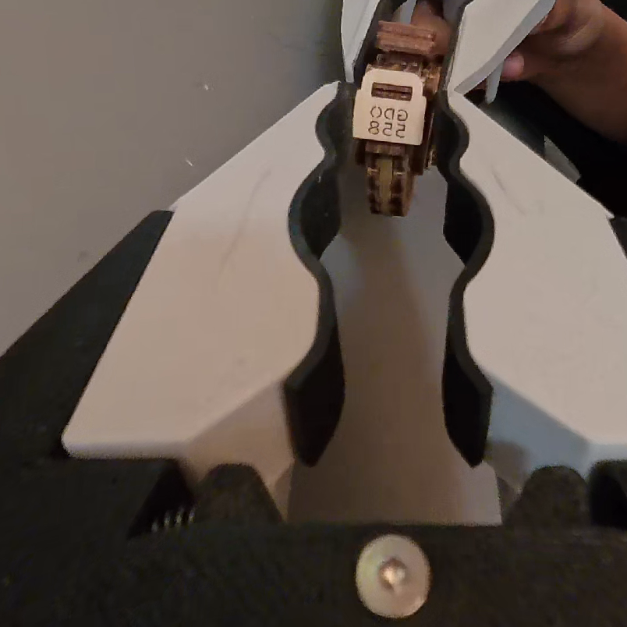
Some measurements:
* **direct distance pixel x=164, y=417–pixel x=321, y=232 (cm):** 3.8
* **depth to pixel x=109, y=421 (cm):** 7.4
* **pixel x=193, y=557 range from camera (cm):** 6.0
